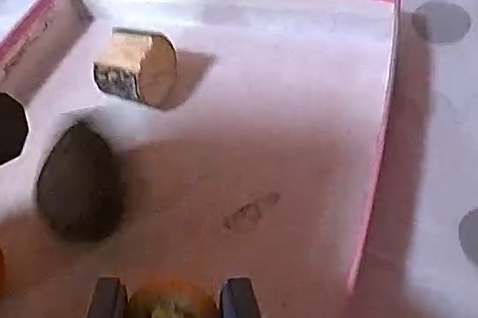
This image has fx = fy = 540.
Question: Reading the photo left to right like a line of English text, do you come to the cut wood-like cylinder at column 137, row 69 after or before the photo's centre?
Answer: before

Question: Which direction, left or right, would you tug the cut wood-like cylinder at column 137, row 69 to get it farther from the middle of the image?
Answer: left

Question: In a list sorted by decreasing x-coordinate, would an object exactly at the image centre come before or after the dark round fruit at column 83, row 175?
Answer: before

